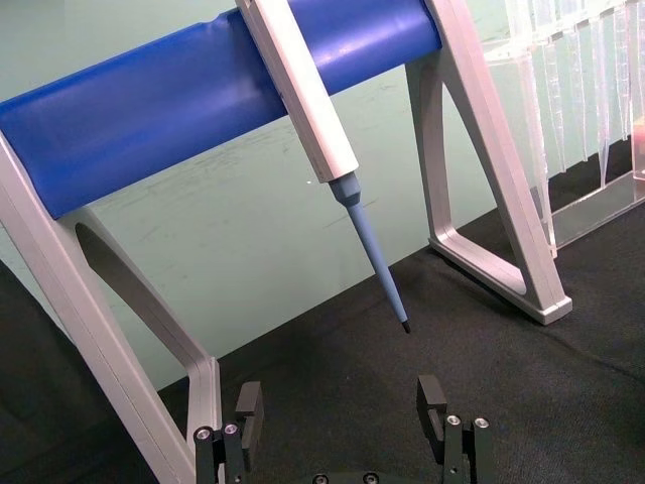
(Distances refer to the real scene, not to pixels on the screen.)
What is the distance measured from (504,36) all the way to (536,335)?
2.169ft

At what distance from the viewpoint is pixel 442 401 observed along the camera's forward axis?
159 mm

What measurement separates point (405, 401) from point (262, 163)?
0.477 m

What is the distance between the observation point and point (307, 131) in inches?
8.69

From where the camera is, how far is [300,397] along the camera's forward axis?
0.323 metres

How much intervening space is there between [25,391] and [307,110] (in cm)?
57.9

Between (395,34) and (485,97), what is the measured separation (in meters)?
0.071

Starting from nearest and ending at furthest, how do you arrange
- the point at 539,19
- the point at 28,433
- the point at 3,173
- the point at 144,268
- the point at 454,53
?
1. the point at 3,173
2. the point at 454,53
3. the point at 539,19
4. the point at 28,433
5. the point at 144,268

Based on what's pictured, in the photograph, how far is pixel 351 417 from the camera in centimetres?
28.7

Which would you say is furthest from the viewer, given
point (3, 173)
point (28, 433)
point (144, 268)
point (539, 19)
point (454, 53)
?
point (144, 268)

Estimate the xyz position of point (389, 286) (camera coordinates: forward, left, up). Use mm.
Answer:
(249, -41, -32)

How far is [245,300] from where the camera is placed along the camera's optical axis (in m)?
0.727

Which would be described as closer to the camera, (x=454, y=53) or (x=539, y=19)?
(x=454, y=53)

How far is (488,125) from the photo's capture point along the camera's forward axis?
0.858 feet

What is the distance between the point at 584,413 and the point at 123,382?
27.3 cm

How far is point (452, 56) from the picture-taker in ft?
0.827

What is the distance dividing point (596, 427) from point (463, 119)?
7.93 inches

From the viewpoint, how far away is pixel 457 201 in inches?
32.27

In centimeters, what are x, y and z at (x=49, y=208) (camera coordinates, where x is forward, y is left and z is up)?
(22.8, 15.9, 1.6)

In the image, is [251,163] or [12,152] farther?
[251,163]

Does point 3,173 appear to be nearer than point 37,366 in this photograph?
Yes

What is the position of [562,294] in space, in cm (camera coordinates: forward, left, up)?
(29.1, -17.6, -4.3)

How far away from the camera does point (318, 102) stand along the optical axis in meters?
0.217
